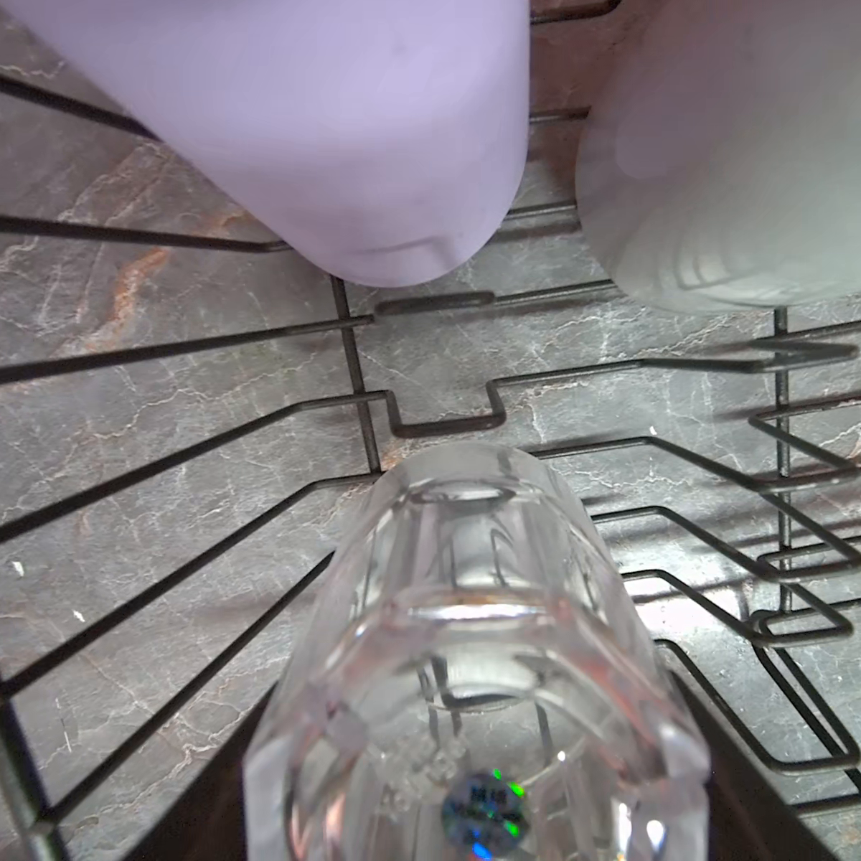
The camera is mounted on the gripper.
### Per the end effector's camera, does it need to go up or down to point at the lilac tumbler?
up

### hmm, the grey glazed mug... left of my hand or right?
right

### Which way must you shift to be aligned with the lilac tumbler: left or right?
left

